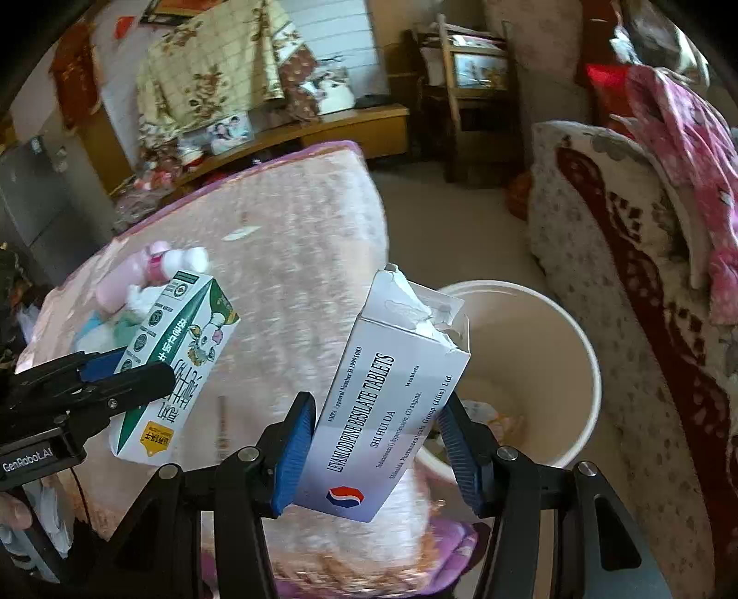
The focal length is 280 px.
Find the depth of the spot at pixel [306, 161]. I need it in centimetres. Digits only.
57.6
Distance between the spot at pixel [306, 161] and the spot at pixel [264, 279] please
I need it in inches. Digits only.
16.6
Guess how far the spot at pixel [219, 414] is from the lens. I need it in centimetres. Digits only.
21.7
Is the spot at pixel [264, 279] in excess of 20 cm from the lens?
yes
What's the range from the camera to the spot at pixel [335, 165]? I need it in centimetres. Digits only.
52.2
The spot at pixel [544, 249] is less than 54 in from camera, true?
yes
